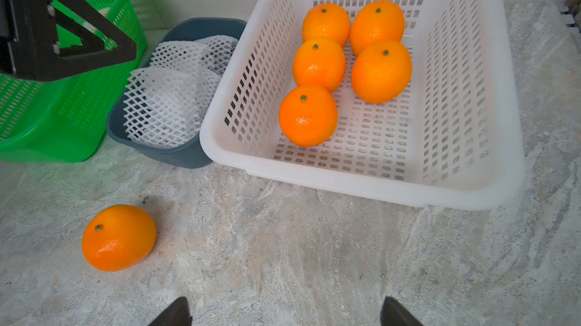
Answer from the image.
Q: To push the blue bin seen at [187, 156] aside, should the gripper travel along the right or left part of the frame?
A: left
Q: Seen through the front of a slide of this image, which side holds the green basket seen at [43, 121], left or right?
A: left
